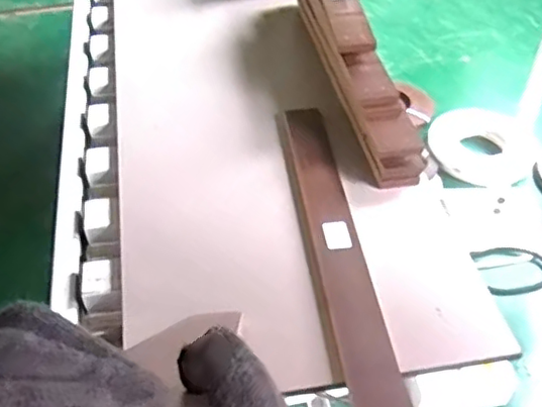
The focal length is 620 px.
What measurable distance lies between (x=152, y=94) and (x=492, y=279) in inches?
46.87

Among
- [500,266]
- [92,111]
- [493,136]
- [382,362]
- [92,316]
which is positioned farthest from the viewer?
[493,136]

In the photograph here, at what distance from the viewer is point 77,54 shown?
163.0cm

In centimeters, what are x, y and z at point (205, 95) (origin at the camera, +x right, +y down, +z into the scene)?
(-14.8, -24.2, 140.8)

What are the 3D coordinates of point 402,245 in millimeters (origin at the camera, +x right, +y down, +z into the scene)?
(230, 75, 1092)

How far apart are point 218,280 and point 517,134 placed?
1.615 m

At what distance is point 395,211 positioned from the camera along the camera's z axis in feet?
3.793

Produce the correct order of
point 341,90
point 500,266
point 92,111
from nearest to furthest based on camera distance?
point 341,90
point 92,111
point 500,266

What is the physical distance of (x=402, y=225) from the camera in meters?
1.133

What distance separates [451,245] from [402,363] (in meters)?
0.298

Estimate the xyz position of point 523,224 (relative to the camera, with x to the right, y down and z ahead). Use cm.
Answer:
(88.0, 7.5, 217.8)

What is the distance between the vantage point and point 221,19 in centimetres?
172.9

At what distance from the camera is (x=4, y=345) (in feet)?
0.635

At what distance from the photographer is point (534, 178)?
237.3 cm

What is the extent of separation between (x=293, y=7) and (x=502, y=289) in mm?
1054

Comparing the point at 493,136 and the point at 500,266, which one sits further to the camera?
the point at 493,136

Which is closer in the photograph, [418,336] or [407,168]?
[418,336]

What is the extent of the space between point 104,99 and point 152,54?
181mm

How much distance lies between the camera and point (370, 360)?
91.5 cm

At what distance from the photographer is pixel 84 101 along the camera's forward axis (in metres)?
1.480

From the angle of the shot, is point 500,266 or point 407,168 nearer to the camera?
point 407,168

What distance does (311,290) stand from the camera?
1022 millimetres

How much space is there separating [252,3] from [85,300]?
1.086 meters
